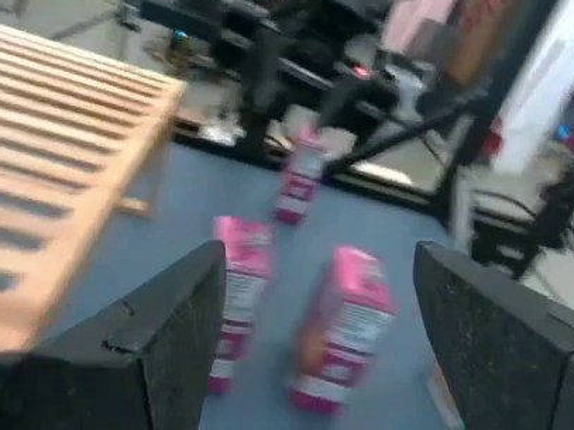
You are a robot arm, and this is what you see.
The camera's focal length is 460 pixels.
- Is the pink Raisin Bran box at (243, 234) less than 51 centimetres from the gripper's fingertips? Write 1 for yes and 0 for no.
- 1
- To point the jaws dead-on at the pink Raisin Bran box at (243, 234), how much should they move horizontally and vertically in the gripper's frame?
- 3.9 centimetres to the left; 10.3 centimetres down
